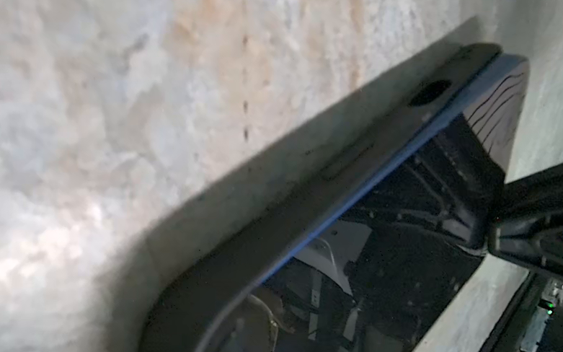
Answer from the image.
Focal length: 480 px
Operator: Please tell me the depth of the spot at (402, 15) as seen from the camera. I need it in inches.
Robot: 4.9 inches
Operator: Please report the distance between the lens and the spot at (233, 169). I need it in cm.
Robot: 8.4 centimetres
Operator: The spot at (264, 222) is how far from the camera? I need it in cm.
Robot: 8.9 centimetres
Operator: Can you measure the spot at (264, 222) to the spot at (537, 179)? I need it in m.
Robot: 0.127 metres
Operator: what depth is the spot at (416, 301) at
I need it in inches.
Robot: 5.6 inches
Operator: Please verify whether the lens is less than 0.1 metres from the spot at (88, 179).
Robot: Yes
